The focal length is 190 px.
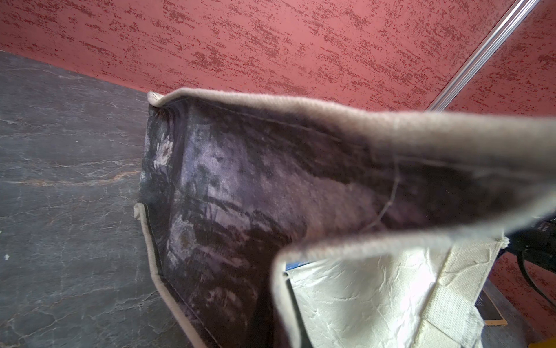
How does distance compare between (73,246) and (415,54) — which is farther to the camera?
(415,54)

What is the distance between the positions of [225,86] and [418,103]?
26.57 inches

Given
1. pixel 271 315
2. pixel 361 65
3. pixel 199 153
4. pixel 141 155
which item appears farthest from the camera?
pixel 361 65

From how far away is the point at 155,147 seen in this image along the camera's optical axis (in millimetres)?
191

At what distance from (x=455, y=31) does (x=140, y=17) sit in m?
0.828

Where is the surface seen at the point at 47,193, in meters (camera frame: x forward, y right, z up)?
(0.231, -0.272, -0.024)

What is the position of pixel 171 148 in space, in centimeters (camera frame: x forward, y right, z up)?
(17.2, -9.2, 2.0)

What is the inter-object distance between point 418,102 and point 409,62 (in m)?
0.168

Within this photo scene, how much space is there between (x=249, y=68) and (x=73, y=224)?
17.90 inches

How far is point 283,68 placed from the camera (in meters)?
0.527

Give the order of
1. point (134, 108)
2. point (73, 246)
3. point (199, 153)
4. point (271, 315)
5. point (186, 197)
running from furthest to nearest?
point (134, 108)
point (73, 246)
point (186, 197)
point (199, 153)
point (271, 315)

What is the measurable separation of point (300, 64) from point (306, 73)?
2.9 cm

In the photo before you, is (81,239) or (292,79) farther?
(292,79)

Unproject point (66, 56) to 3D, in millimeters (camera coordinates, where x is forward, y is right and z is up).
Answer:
(422, -456, 237)

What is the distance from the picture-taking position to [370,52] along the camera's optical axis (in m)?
0.549

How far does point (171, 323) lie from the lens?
19.2 cm

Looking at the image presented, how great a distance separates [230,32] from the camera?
1.494 ft

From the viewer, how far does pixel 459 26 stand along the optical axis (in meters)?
0.562

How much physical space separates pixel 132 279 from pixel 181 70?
44.9 cm

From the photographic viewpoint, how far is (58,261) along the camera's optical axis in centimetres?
19.2

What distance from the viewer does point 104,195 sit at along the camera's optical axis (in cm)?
25.6

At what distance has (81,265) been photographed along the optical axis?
0.196m
